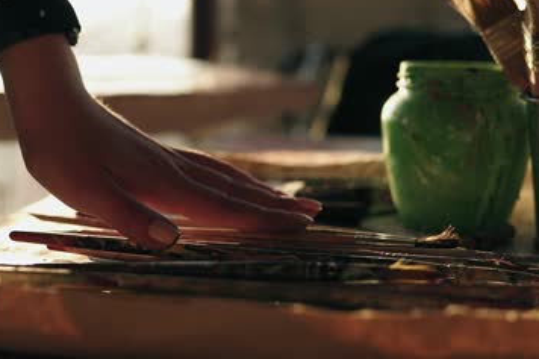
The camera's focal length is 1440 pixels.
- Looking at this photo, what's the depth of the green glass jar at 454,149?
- 1.025 m.
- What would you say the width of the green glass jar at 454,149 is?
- 0.101 m.
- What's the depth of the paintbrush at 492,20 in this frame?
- 1.003 m.
